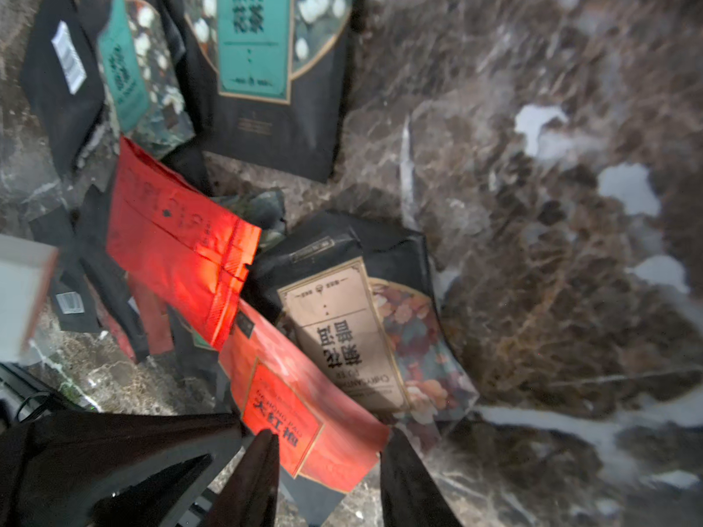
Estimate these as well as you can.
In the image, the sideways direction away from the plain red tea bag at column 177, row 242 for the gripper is right.
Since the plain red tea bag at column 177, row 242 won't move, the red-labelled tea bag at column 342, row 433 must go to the left in the image to meet it.
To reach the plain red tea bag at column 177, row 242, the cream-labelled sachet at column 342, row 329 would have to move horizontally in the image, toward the left.
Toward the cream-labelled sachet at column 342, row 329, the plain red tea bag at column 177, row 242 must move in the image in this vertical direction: down.
